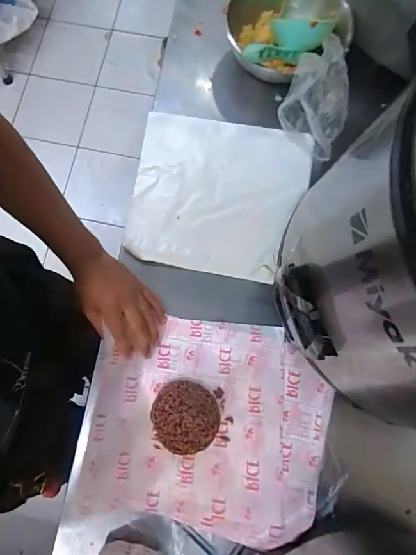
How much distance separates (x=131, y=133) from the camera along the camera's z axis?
1.543 meters

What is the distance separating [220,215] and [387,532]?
0.442 m

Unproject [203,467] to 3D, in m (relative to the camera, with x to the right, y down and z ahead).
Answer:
(-0.015, 0.243, 0.510)

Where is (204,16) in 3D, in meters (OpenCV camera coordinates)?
(-0.014, -0.462, 0.633)

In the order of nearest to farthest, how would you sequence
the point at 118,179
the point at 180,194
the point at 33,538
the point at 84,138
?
the point at 180,194 < the point at 33,538 < the point at 118,179 < the point at 84,138

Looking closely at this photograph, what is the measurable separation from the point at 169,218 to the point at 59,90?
126.4 centimetres

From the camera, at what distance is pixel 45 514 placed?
3.747ft

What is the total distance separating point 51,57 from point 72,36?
0.463 feet

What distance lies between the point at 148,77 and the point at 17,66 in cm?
53.8

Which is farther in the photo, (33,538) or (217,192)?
(33,538)

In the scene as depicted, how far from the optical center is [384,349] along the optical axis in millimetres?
436

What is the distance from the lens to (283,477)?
0.516 metres

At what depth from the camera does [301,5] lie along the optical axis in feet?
2.048

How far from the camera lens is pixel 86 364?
0.618 meters

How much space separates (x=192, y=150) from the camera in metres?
0.596

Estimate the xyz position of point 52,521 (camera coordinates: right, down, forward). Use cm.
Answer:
(-49.3, 74.0, 113.5)

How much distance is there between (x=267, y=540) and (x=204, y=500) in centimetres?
8.4

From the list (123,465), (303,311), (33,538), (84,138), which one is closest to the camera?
(303,311)

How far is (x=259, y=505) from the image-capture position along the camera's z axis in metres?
0.502

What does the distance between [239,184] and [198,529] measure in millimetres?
479

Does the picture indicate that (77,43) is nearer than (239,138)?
No

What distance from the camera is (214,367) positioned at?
0.534 m

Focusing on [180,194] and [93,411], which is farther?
[180,194]
